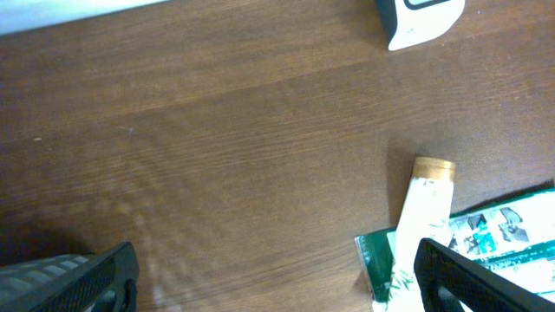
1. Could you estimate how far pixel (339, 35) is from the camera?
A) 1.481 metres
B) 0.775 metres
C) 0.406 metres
C)
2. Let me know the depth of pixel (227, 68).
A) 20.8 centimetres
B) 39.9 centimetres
B)
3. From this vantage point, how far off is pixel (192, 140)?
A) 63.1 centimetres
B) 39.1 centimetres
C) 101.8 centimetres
B)
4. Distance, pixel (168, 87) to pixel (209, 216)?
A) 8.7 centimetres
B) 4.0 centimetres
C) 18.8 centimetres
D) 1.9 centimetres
C)
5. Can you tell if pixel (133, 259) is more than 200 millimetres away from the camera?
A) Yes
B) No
B)
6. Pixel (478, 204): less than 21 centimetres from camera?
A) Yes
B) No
B)
